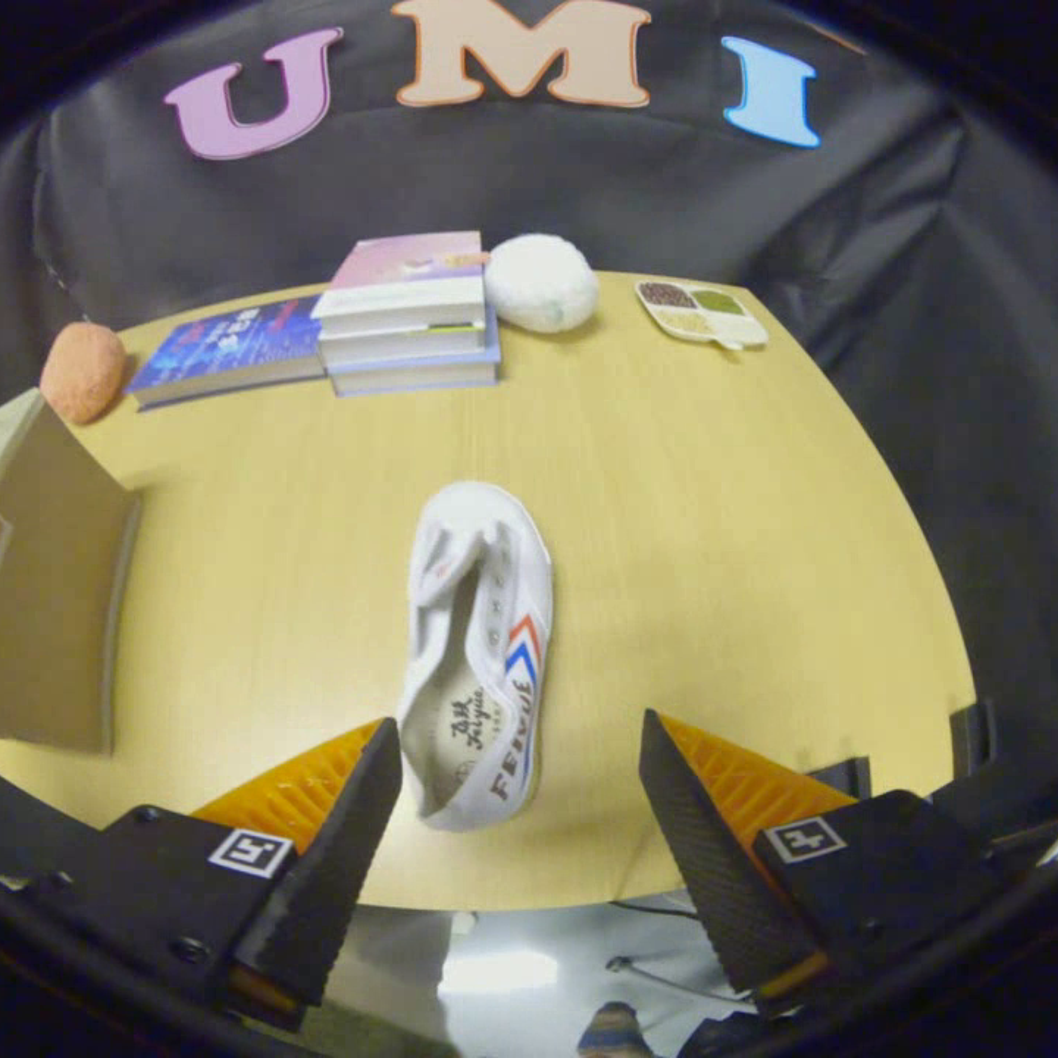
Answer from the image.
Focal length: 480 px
more remote of the white shoe and the table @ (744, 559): the table
the white shoe width, estimated: 2.9 inches
